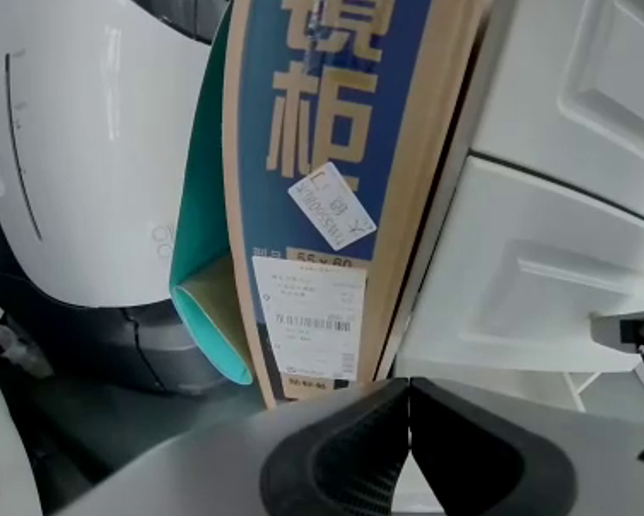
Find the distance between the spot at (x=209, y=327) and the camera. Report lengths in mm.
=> 329 millimeters
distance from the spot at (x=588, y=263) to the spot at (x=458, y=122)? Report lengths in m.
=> 0.195 meters
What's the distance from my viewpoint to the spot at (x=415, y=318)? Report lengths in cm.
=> 25.5 centimeters
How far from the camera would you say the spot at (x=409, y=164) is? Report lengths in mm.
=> 158 millimeters
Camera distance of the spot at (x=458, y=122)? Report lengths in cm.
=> 15.1 centimeters
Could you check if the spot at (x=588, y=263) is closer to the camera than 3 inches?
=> No
